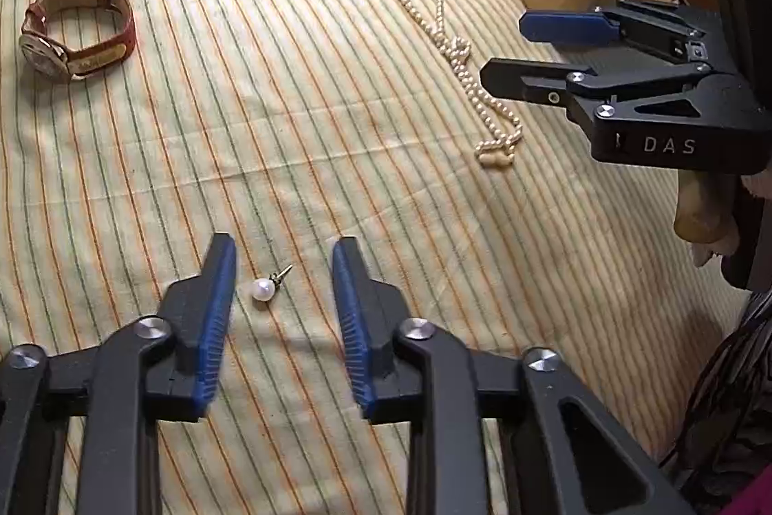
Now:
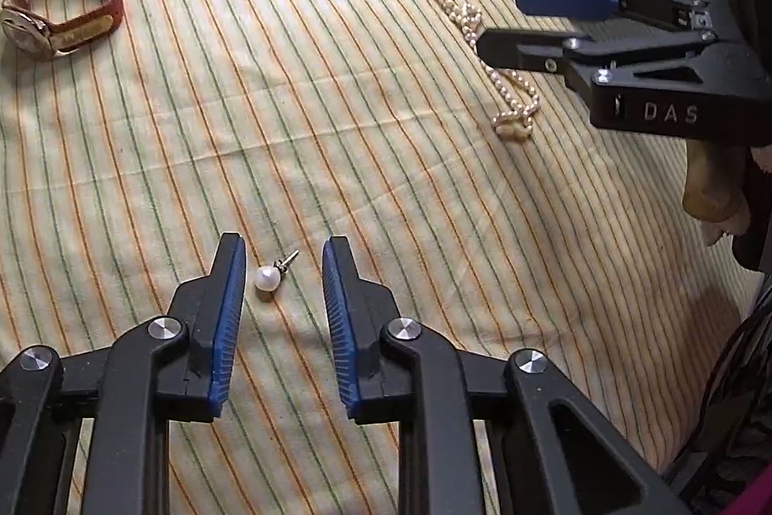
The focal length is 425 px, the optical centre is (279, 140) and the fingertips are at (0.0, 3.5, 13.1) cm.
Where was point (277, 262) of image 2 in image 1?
[272, 275]
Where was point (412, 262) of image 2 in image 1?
[395, 278]
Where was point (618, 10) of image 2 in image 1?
[617, 38]
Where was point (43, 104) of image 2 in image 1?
[60, 125]
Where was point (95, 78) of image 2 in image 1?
[109, 102]
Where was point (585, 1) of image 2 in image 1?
[586, 28]
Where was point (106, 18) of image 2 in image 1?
[120, 46]
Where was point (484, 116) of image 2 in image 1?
[468, 144]
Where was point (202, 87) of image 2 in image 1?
[208, 114]
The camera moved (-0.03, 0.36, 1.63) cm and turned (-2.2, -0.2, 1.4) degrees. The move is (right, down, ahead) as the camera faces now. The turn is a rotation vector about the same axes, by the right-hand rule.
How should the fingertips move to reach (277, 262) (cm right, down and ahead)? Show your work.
In image 1: (272, 275)
Lens distortion: small
Corrected for the turn = (272, 275) rotated by (2.2, 0.2, -1.4) degrees = (277, 257)
Shift in y = 257 − 262 = -5 px, too small to triangulate
Estimated depth ≈ 14.0 cm
Right of the camera = (x − centre x) × depth / focal length = (277 − 279) × 14.0 / 425 = -0.1 cm
Down from the camera = (y − centre y) × depth / focal length = (262 − 140) × 14.0 / 425 = 4.0 cm
Offset = (right, down, depth) − fingertips = (-0.1, 4.0, 14.0) − (0.0, 3.5, 13.1) = (-0.1, 0.5, 0.9) cm
Would closing now pinch that exact spot? maybe
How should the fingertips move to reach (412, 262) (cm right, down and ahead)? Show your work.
In image 1: (395, 278)
Lens distortion: small
Corrected for the turn = (395, 278) rotated by (2.2, 0.2, -1.4) degrees = (398, 257)
Shift in x = 398 − 412 = -14 px
Pixels from centre = 398 − 279 = 119 px
Depth = (focal length × move right − pixels from centre × move ahead) / shift = (425 × (-0.03) − 119 × 1.63) / (-14) = (-12.75 − 193.97) / (-14) = -206.72 / (-14) = 14.8 cm
Right of the camera ≈ 4.9 cm
Down from the camera ≈ 4.5 cm
Offset = (right, down, depth) − fingertips = (4.9, 4.5, 14.8) − (0.0, 3.5, 13.1) = (4.9, 1.0, 1.7) cm
Would closing now pinch that exact spot? maybe
